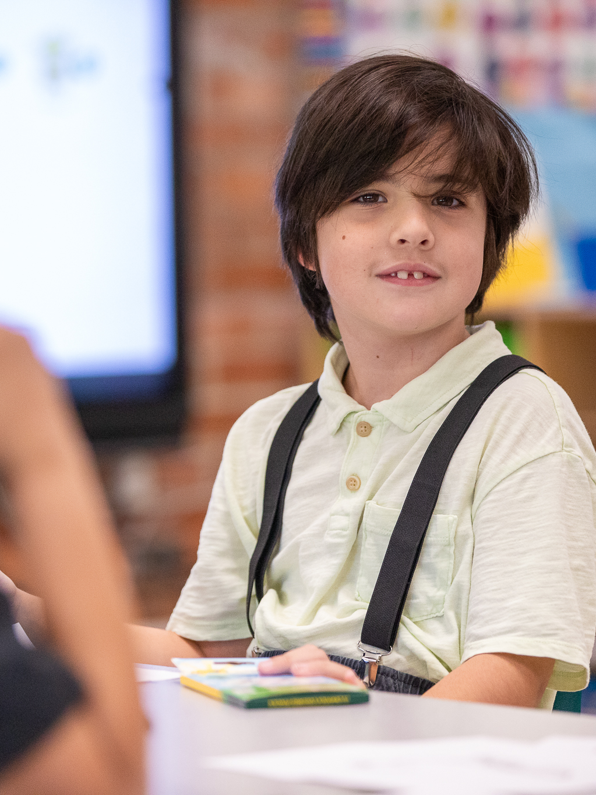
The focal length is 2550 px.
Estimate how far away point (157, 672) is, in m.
2.053
